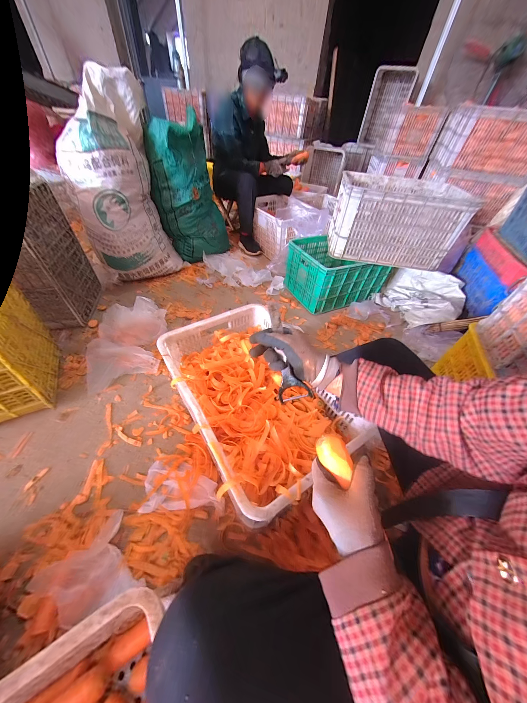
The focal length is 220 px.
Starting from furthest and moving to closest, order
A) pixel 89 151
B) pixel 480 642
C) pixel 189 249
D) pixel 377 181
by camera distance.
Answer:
pixel 189 249
pixel 377 181
pixel 89 151
pixel 480 642

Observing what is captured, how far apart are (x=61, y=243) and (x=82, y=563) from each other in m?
1.081

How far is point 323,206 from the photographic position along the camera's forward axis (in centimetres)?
182.4

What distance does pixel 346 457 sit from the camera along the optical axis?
29.6 centimetres

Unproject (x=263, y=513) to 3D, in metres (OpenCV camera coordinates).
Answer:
(0.000, 0.271, 0.372)

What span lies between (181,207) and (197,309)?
1.950ft

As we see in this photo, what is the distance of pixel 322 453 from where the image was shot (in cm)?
30.2

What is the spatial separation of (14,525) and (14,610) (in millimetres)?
172

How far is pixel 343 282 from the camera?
1.090 metres

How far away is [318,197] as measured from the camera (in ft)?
5.895

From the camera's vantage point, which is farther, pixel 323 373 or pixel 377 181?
pixel 377 181

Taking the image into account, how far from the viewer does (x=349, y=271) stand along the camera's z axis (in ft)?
3.433

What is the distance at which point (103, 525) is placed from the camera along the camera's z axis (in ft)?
1.796

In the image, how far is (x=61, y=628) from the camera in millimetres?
421

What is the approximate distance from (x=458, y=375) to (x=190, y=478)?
899 millimetres

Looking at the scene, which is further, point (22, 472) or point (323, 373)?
point (22, 472)

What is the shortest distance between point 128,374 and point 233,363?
1.546 ft

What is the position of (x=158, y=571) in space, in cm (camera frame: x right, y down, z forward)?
(-23.6, 50.0, 50.4)

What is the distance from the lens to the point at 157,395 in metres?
0.809

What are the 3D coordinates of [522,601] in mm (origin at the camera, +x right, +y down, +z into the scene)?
(192, 185, 164)

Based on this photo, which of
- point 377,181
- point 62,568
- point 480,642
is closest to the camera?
point 480,642

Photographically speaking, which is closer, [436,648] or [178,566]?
[436,648]

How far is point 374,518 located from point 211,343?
62.1 cm
